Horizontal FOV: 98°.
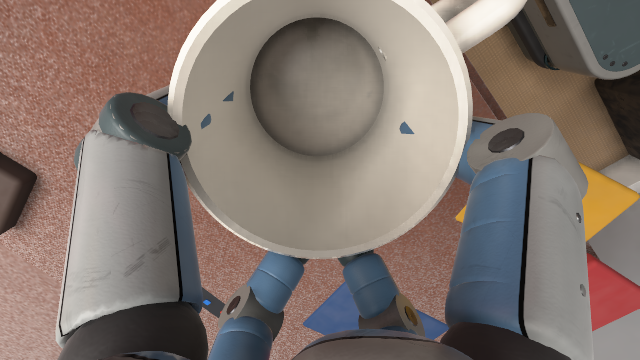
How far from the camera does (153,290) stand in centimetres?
4.8

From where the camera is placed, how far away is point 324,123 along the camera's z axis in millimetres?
173

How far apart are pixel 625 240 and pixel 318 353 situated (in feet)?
3.558

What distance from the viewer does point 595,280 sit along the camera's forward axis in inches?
16.99

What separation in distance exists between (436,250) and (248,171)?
409 mm

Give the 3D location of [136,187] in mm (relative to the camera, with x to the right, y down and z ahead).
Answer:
(-38, 2, 59)

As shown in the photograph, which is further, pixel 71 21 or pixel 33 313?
pixel 33 313

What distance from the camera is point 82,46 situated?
329 millimetres

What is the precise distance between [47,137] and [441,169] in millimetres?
514

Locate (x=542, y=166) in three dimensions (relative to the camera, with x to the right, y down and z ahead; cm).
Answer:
(4.9, -0.3, 6.2)

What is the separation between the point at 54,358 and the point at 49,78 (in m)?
0.702

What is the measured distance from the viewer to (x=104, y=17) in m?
0.313

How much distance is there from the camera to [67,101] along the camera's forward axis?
362mm

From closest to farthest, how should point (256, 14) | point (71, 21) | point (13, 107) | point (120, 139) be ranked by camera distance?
point (120, 139)
point (256, 14)
point (71, 21)
point (13, 107)

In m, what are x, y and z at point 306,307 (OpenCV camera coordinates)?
(-0.026, 0.242, 0.534)

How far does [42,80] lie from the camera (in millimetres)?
351

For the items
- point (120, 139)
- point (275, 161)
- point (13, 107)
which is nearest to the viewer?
point (120, 139)

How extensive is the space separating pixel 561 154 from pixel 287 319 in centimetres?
57.7

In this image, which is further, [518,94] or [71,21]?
[518,94]

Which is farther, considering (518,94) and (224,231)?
(518,94)

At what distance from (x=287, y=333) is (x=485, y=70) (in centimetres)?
81.2

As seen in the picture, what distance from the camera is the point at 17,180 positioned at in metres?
0.397

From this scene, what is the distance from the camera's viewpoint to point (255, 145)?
5.86 inches
